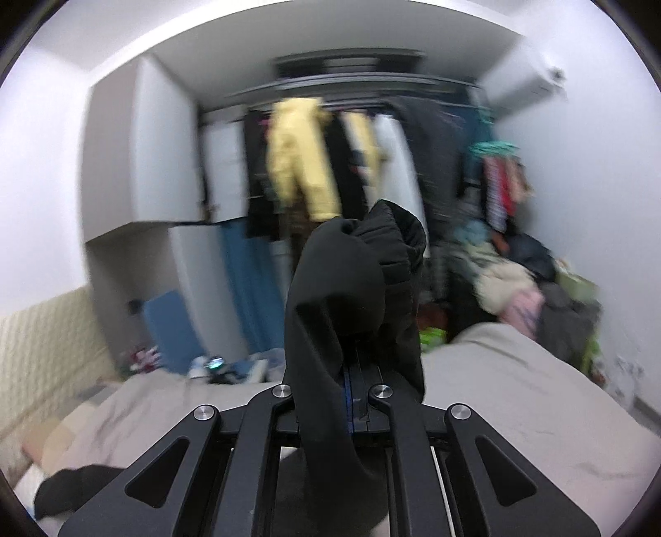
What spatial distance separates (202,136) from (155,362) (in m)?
1.855

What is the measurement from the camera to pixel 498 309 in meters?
1.388

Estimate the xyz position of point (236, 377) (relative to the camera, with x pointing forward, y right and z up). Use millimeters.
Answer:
(1112, -443, -488)

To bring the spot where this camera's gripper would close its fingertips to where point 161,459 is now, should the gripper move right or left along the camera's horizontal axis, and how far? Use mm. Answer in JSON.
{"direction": "left", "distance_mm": 46}

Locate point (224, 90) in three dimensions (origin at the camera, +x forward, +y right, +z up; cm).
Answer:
(151.9, -83.3, 150.7)

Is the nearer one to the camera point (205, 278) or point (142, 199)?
point (142, 199)

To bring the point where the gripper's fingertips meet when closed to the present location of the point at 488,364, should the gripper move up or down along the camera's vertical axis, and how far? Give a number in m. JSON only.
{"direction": "down", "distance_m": 0.257}

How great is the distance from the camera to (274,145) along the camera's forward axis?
1.085 m

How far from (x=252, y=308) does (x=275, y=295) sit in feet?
0.784

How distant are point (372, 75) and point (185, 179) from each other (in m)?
1.385

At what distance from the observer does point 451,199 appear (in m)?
1.244

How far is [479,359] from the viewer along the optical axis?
2.432ft

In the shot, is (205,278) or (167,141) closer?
(167,141)

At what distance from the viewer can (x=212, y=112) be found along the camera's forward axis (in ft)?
5.785

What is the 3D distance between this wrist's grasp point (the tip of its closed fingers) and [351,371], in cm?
4.2

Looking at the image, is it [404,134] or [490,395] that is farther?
[404,134]

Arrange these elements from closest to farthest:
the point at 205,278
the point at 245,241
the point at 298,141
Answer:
the point at 298,141
the point at 205,278
the point at 245,241

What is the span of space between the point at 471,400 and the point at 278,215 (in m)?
1.506

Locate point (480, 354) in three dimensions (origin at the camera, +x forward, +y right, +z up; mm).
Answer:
(767, 552, -281)

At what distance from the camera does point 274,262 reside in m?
2.174

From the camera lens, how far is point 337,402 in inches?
2.81

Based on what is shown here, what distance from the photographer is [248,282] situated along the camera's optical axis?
2124mm

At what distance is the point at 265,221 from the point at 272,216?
3.48 inches

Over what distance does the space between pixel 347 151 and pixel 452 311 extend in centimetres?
133.7

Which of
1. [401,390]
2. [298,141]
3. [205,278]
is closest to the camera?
[401,390]

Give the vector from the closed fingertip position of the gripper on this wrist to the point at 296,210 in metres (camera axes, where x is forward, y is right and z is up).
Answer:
(1.041, -0.151, 0.353)

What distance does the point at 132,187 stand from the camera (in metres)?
0.871
